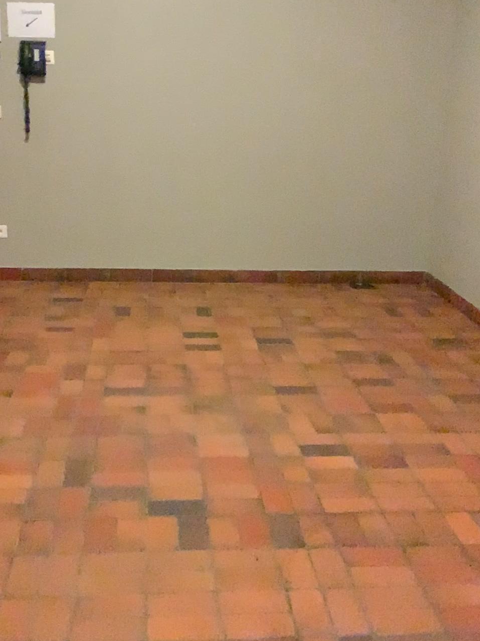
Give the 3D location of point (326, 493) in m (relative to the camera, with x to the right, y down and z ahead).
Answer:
(0.31, 0.62, 2.92)

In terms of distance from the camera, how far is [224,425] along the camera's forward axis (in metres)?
3.43

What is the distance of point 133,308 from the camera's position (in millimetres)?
4933

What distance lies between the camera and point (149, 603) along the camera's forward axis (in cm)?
230

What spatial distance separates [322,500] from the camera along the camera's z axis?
9.43 feet

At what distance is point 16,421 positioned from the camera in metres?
3.36

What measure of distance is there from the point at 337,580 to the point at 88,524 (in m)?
0.83

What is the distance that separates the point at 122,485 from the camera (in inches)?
115

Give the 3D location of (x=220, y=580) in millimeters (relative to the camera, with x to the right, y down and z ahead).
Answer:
(-58, 770, 2421)

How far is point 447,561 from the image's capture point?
2553 millimetres

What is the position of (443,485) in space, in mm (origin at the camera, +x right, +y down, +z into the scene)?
(746, 606, 3005)

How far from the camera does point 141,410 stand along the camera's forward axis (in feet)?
11.6

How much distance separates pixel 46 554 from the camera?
8.19 feet
